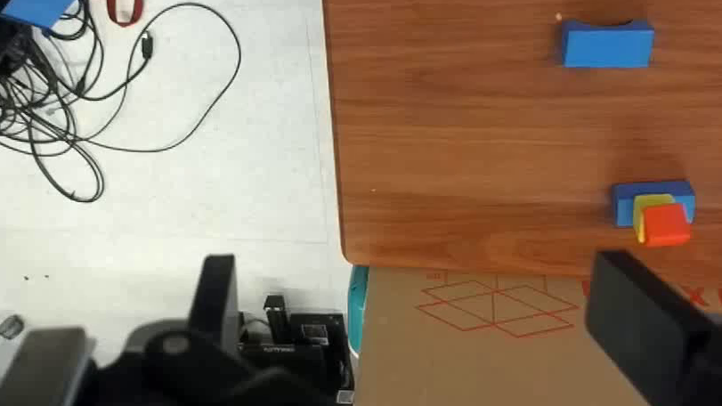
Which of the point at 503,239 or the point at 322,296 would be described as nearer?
the point at 503,239

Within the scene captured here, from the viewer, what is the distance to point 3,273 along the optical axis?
6.787 feet

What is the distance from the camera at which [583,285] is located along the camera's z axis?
2.271 ft

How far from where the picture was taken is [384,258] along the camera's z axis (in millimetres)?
706

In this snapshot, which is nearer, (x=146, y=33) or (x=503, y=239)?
(x=503, y=239)

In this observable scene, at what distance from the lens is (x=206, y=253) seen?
73.34 inches

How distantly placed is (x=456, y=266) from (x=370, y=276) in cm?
9.2

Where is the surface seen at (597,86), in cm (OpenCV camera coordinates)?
(19.7, -9.7, 56.6)

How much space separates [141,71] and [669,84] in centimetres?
128.9

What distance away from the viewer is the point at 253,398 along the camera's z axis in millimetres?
90

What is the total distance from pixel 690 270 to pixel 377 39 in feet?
1.230

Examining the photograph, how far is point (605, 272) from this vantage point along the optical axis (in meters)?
0.159

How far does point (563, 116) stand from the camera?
22.96 inches

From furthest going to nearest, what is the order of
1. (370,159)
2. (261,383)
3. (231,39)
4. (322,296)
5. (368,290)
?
(322,296), (231,39), (368,290), (370,159), (261,383)

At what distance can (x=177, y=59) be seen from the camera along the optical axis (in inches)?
59.91

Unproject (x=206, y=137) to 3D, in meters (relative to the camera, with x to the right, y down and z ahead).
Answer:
(-0.393, -0.167, 1.638)

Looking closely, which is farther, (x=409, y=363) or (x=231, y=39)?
(x=231, y=39)

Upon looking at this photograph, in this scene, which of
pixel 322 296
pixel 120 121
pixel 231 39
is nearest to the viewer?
pixel 231 39

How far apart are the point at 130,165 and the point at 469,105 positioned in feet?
4.399

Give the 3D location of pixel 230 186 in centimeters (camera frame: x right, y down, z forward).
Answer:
(-35.0, -4.4, 171.6)

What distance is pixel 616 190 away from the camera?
611mm

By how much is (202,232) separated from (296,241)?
271mm

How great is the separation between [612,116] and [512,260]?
0.586 ft
